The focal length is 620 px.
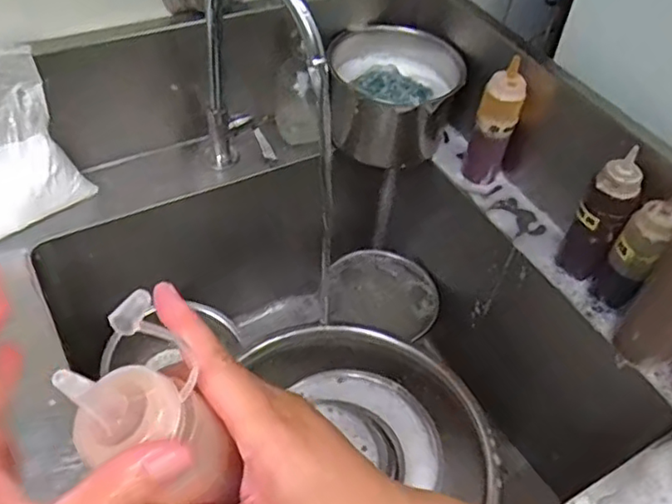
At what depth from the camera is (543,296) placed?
2.445 feet

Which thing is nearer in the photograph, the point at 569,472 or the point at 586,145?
the point at 586,145

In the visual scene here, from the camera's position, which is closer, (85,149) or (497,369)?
(85,149)

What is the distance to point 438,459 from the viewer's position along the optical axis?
2.530 ft

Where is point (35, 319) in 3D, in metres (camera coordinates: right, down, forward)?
(-0.303, 0.068, 0.621)

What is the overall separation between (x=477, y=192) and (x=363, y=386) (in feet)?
0.97

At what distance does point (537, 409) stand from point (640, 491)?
0.28 meters

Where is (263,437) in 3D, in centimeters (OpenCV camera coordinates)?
(-2.9, 7.5, 25.0)

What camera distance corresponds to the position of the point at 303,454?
0.25 m

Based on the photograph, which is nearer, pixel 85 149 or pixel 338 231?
pixel 85 149

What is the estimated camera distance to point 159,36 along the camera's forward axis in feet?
2.45

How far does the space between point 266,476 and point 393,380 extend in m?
0.59

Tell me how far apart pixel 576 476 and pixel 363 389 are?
0.30 meters

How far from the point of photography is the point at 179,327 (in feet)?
0.87

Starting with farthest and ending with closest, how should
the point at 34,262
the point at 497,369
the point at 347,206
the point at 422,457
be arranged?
1. the point at 347,206
2. the point at 497,369
3. the point at 422,457
4. the point at 34,262

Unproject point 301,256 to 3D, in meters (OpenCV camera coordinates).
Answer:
(-0.057, 0.008, 1.031)

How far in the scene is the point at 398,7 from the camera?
0.89 metres

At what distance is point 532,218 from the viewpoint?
79.2cm

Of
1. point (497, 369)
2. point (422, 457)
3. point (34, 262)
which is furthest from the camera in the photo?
point (497, 369)

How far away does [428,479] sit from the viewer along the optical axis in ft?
2.46

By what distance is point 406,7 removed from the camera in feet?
2.89

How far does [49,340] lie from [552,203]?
1.952ft

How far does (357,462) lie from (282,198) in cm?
75.2
